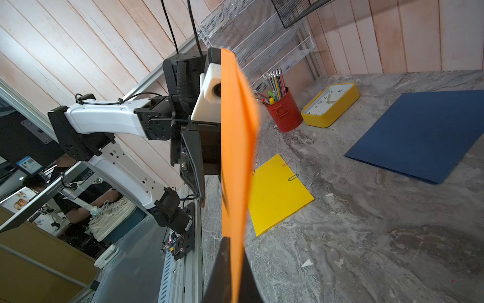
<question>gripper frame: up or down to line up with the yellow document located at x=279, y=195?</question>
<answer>Down.</answer>
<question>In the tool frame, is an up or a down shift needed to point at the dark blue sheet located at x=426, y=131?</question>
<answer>Down.</answer>
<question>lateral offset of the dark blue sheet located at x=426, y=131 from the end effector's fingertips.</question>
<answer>Right 35.9 cm.</answer>
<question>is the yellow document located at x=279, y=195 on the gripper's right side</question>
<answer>Yes.</answer>
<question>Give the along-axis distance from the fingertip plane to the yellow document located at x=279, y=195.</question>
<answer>27.1 cm.</answer>
